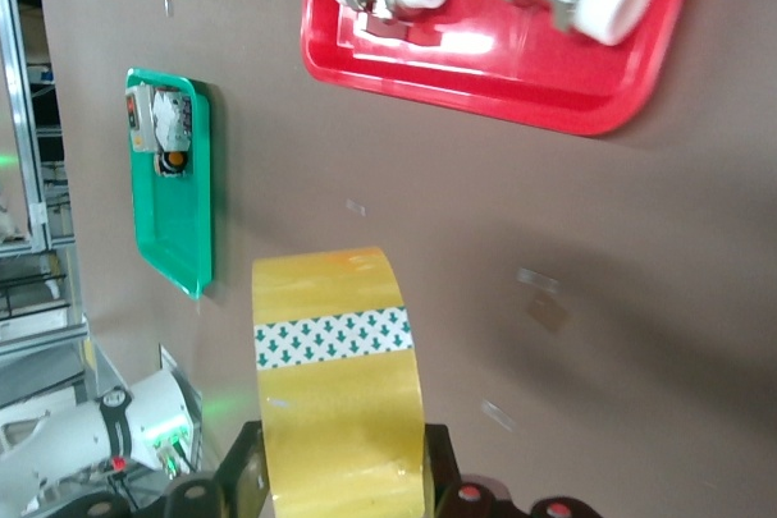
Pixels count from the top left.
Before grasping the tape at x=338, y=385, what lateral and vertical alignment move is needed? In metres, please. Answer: left 0.004 meters and up 0.018 meters
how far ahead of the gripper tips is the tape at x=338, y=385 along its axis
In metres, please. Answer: 0.013 meters
